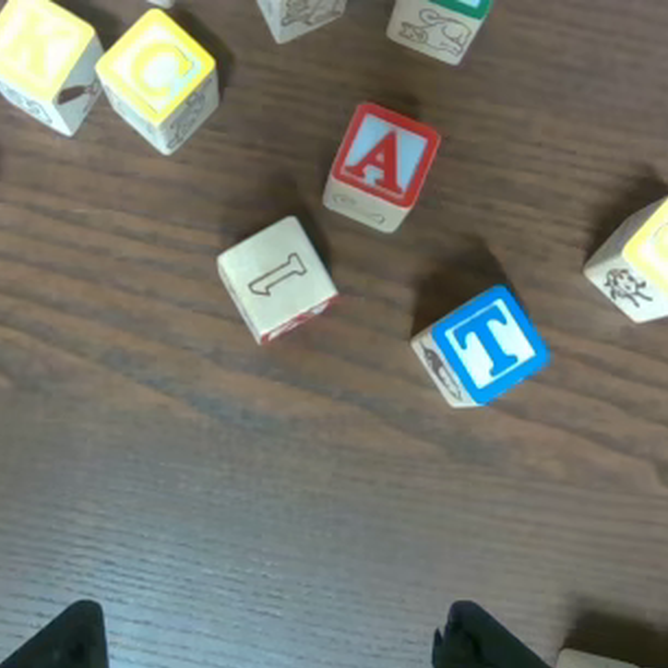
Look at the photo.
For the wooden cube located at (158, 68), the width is 4 cm.
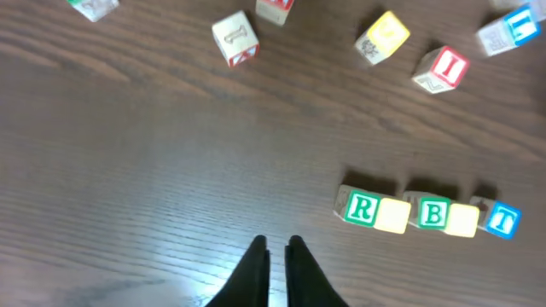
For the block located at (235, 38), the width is 3 cm.
